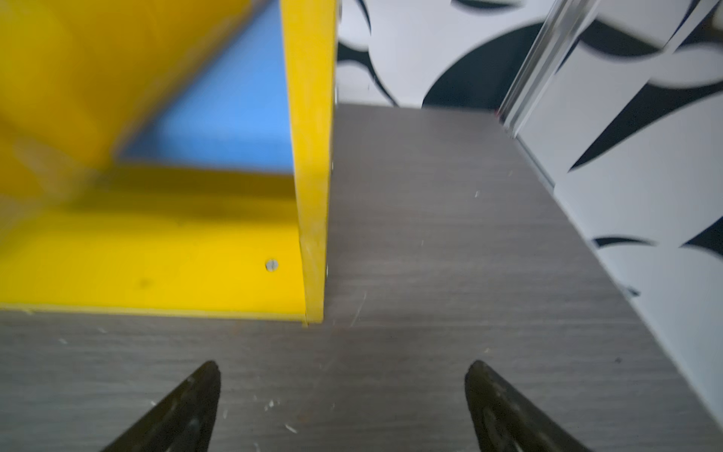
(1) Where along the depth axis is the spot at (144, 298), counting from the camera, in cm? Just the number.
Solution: 17.7
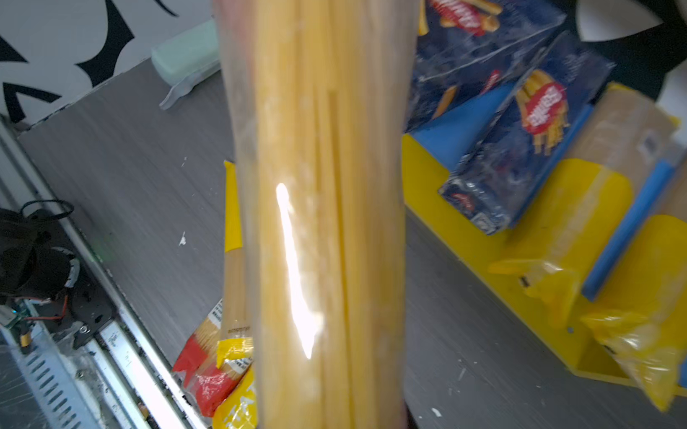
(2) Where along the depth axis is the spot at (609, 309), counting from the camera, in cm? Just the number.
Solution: 25.1
